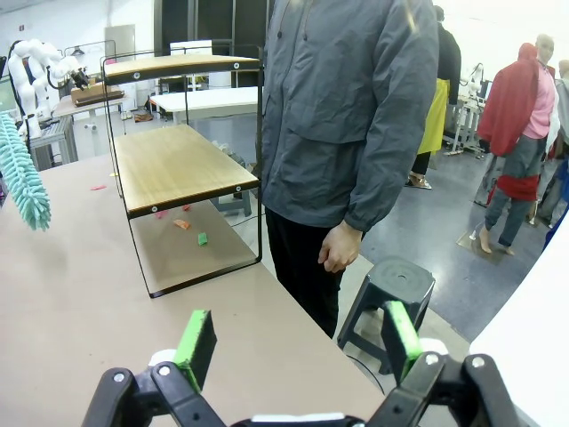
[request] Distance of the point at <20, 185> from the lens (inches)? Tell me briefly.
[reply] The camera is 16.9 inches from the point at <20, 185>.
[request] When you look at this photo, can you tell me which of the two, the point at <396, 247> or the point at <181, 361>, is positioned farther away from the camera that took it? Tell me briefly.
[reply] Looks like the point at <396, 247>.
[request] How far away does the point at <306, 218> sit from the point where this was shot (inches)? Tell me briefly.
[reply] The camera is 27.6 inches from the point at <306, 218>.
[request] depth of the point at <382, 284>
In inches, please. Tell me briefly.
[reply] Its depth is about 46.8 inches.
